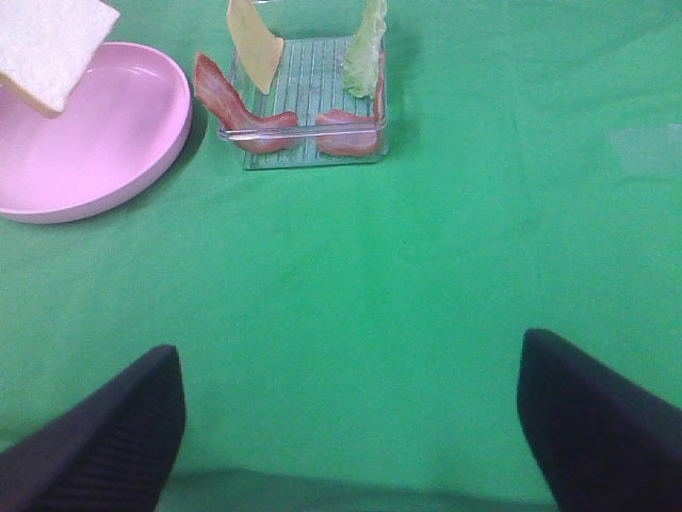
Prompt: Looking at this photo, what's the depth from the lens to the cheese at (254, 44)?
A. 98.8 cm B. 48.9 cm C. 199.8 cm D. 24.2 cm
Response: B

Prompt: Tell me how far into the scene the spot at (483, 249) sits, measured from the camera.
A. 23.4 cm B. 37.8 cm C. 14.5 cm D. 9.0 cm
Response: B

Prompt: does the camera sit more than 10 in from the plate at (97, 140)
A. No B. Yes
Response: B

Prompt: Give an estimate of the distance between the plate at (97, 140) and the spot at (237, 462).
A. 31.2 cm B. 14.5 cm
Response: A

